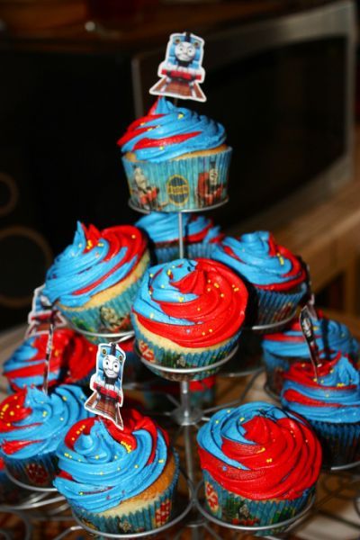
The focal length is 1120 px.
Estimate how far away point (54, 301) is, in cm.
71.7
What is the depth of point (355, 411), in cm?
69.6
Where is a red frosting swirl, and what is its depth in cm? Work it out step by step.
Pixel: (199, 310)
Edges: (134, 303), (247, 302)
Span in pixels = √((247 − 134)² + (303 − 302)²) = 113 px
Physical span ≈ 6.7 cm
Distance = focal length × physical span / span in pixels = 1120 × 6.7 / 113 = 66.4 cm
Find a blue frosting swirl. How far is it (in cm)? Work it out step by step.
Pixel: (108, 468)
Edges: (54, 482), (167, 452)
Span in pixels = √((167 − 54)² + (482 − 452)²) = 117 px
Physical span ≈ 6.7 cm
Distance = focal length × physical span / span in pixels = 1120 × 6.7 / 117 = 64.1 cm
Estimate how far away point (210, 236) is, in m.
0.801
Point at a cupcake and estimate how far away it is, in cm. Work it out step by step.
Pixel: (118, 473)
Edges: (66, 436), (170, 513)
Span in pixels = √((170 − 66)² + (513 − 436)²) = 129 px
Physical span ≈ 7.4 cm
Distance = focal length × physical span / span in pixels = 1120 × 7.4 / 129 = 64.2 cm
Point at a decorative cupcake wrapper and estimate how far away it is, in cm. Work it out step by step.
Pixel: (250, 507)
Edges: (205, 499), (298, 513)
Span in pixels = √((298 − 205)² + (513 − 499)²) = 94 px
Physical span ≈ 5.4 cm
Distance = focal length × physical span / span in pixels = 1120 × 5.4 / 94 = 64.3 cm
